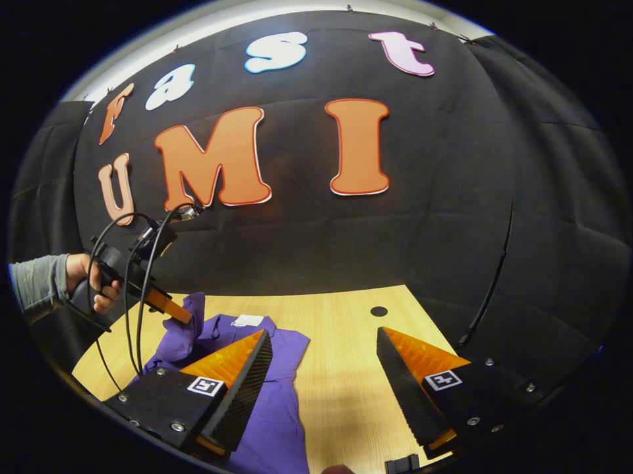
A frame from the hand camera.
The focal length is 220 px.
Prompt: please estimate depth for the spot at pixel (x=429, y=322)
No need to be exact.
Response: approx. 50cm

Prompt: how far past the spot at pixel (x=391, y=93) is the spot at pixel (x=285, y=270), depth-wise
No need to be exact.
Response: approx. 26cm

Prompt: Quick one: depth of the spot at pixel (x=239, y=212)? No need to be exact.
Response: approx. 55cm

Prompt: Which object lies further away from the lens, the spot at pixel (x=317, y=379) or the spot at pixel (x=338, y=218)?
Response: the spot at pixel (x=338, y=218)

